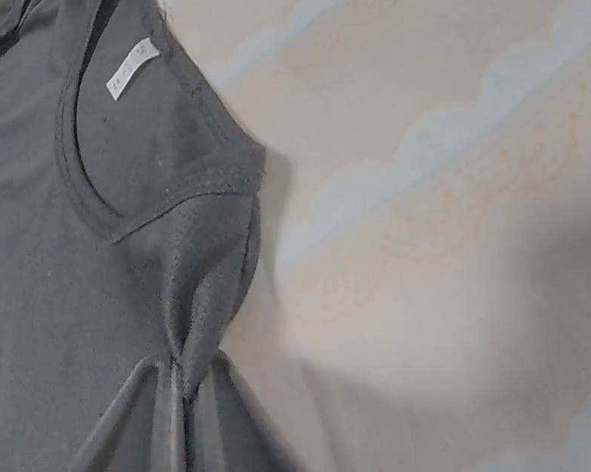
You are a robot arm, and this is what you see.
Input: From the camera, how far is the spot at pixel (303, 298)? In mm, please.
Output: 102mm.
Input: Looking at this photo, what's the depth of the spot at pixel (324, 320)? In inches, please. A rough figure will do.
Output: 4in.
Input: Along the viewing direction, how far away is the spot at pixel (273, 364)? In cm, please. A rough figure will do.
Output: 10cm.
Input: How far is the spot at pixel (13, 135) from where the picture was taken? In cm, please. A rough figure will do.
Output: 18cm.
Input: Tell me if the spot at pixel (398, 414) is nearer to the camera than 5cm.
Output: No.
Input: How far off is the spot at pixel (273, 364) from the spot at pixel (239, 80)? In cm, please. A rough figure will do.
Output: 10cm.
